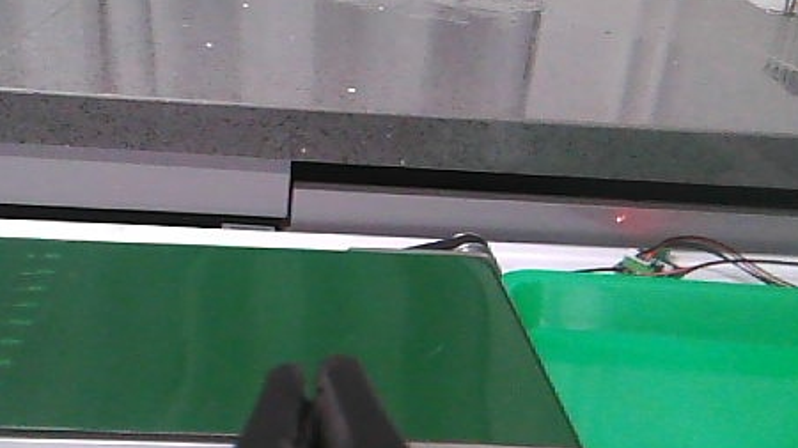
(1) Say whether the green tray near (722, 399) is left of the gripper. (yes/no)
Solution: no
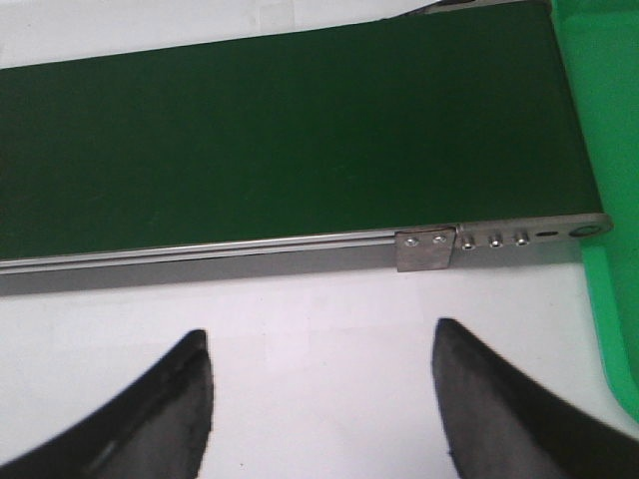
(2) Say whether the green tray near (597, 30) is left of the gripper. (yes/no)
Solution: no
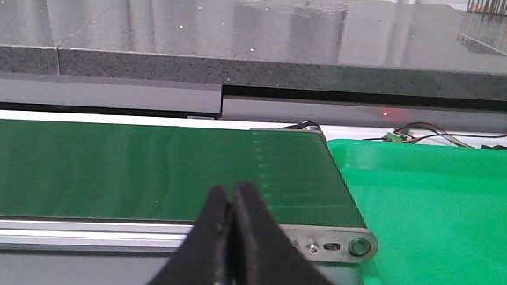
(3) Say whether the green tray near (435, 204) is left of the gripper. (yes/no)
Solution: no
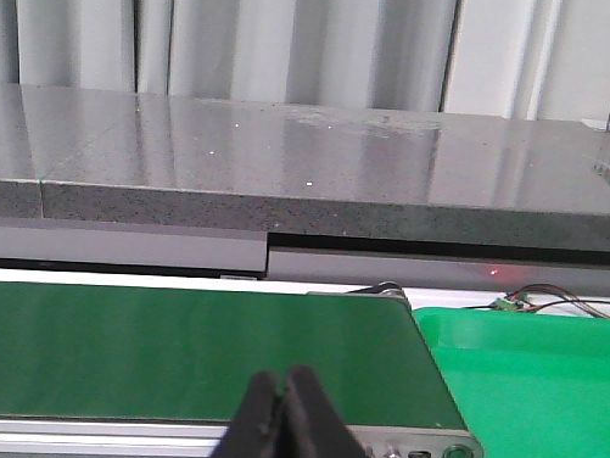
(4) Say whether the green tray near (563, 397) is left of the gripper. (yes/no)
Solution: no
